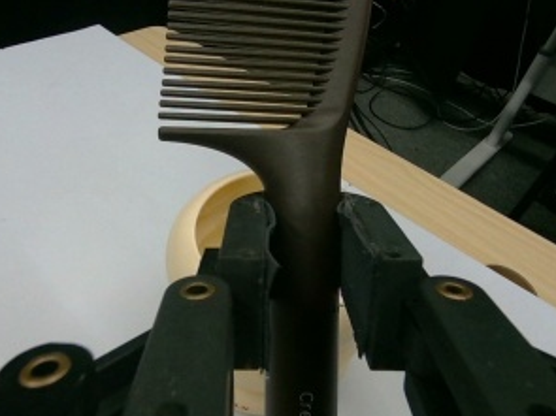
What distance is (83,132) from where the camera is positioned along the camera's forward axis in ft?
1.204

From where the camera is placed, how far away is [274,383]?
0.087 meters

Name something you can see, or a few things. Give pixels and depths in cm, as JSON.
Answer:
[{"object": "dark brown plastic wide-toothed comb", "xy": [285, 119], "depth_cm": 8.6}]

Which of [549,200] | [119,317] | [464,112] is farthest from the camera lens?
[464,112]

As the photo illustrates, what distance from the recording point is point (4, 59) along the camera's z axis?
435 millimetres

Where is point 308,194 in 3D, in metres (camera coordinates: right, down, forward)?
(0.006, -0.003, 0.086)

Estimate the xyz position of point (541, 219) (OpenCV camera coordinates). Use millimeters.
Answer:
(858, 36, 1344)

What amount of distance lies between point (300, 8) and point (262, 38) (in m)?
0.010

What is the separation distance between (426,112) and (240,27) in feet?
5.777

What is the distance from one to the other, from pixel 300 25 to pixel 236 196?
124mm

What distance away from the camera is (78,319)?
246 mm

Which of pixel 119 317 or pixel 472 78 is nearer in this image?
pixel 119 317

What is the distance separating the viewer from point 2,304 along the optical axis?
247 millimetres

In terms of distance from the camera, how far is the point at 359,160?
41.3cm

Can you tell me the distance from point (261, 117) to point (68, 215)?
262 millimetres

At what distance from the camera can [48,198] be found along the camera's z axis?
0.309m

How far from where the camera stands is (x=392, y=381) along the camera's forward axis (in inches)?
9.53

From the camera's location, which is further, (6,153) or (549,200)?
(549,200)
